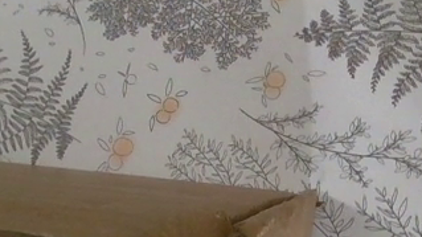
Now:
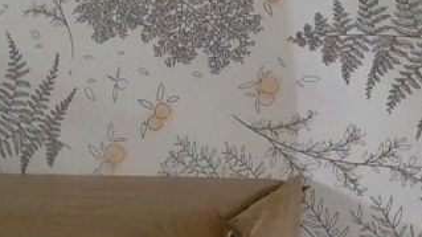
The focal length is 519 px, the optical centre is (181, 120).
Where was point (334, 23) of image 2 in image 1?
[339, 19]
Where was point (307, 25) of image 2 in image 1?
[313, 22]
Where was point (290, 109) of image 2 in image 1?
[296, 102]
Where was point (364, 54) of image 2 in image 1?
[369, 50]
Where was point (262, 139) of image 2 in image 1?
[268, 132]
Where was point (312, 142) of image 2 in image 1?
[318, 134]
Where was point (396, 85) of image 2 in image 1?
[401, 79]
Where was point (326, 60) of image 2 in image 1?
[331, 55]
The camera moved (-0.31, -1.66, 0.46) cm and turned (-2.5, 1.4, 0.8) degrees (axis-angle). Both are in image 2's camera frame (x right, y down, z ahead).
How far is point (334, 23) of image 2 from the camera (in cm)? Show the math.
In image 1: (339, 19)
Lens distortion: small
With the camera's turn undone = (339, 19) rotated by (2.5, -1.4, -0.8) degrees = (325, -6)
Parallax in y = -6 - 23 = -29 px
Pixels from centre = -6 - 120 = -126 px
Depth = (focal length * move down - pixels from centre * move ahead) / parallax = (519 * (-1.66) - (-126) * 0.46) / (-29) = (-861.54 - (-57.96)) / (-29) = -803.58 / (-29) = 27.7 cm
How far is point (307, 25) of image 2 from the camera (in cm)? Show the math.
In image 1: (313, 22)
Lens distortion: small
With the camera's turn undone = (313, 22) rotated by (2.5, -1.4, -0.8) degrees = (299, -3)
Parallax in y = -3 - 25 = -28 px
Pixels from centre = -3 - 120 = -123 px
Depth = (focal length * move down - pixels from centre * move ahead) / parallax = (519 * (-1.66) - (-123) * 0.46) / (-28) = (-861.54 - (-56.58)) / (-28) = -804.96 / (-28) = 28.7 cm
